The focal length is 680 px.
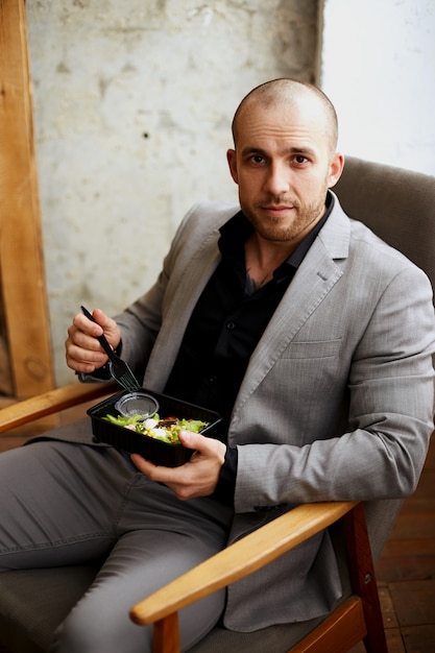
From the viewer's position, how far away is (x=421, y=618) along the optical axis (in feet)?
5.97

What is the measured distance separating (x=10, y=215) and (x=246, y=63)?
97cm

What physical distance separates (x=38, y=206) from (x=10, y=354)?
58 cm

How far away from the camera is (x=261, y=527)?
4.10 feet

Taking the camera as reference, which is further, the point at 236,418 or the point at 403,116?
the point at 403,116

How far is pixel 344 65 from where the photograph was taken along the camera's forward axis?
217 cm

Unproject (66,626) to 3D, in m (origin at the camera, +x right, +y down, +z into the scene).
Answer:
(-0.25, 0.50, 1.13)

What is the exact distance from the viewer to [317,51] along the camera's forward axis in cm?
230

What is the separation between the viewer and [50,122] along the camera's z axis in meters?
2.46

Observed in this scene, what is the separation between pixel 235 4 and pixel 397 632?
200 centimetres

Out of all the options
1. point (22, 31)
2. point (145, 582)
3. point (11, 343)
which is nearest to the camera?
point (145, 582)

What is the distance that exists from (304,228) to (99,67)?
4.29 ft

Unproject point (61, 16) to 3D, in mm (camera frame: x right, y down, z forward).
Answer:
(-529, -1049, 2314)

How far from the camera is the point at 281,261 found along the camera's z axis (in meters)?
1.53

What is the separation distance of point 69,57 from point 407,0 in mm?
1130

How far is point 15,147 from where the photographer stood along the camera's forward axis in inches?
87.1

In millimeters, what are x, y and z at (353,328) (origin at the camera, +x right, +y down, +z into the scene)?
(261, 3, 1319)

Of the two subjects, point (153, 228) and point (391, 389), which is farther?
point (153, 228)

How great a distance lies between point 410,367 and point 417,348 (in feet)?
0.14

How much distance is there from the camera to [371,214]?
1582 millimetres

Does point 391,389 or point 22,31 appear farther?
point 22,31

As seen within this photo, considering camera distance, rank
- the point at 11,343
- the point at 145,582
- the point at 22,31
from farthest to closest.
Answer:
1. the point at 11,343
2. the point at 22,31
3. the point at 145,582

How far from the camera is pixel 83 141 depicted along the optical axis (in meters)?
2.49
